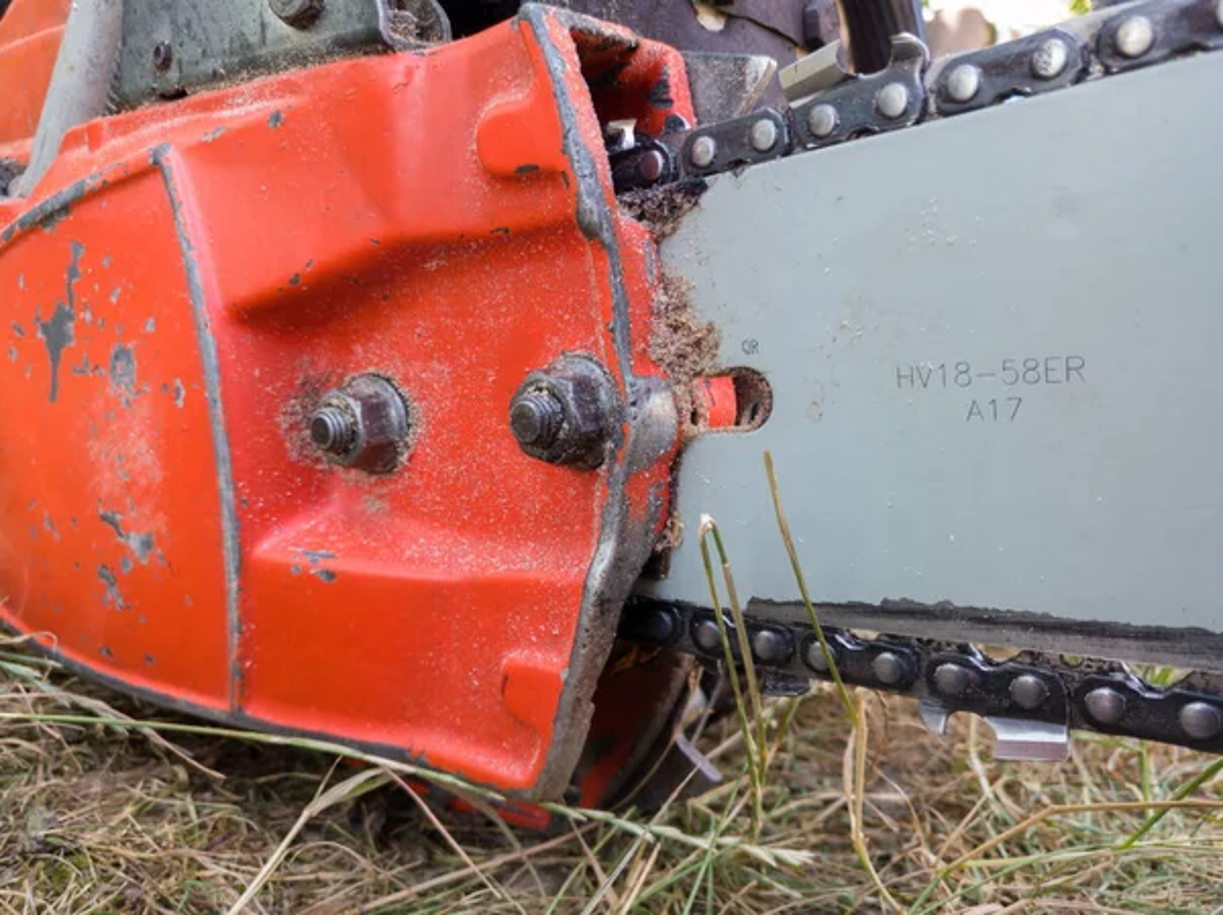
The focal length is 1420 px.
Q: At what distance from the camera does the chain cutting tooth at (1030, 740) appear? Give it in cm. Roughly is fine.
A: Estimated at 19 centimeters.
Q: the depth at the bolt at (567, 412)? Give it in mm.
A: Looks like 196 millimeters.
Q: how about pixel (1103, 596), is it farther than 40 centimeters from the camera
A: nope
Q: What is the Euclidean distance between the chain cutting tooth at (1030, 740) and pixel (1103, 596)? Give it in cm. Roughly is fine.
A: Straight line: 2 centimeters.
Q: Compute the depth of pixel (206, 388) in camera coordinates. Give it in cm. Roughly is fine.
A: Its depth is about 22 centimeters.
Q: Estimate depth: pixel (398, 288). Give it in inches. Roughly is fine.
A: It's about 9 inches away.
